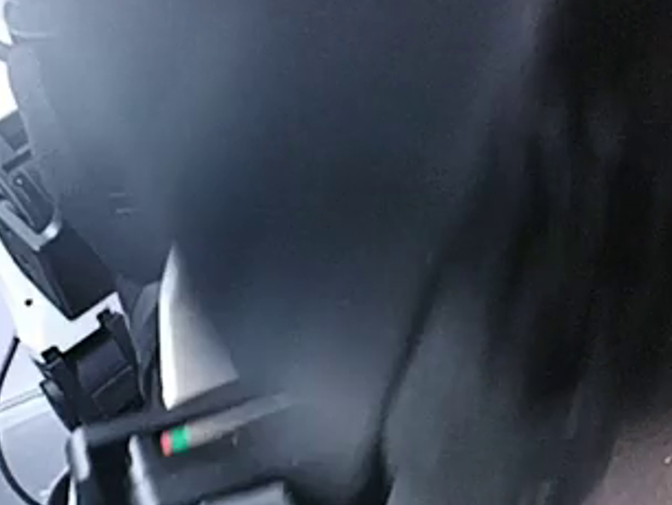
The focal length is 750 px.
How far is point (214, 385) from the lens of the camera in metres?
0.15

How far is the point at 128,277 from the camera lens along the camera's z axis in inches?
8.15

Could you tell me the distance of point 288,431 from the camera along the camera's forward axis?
145mm

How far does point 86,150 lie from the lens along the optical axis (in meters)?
0.18

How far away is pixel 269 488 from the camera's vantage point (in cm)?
13.6

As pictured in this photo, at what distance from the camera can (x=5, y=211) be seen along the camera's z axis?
0.24 m

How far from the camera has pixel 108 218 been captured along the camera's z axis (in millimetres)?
193

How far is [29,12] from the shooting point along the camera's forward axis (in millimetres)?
166
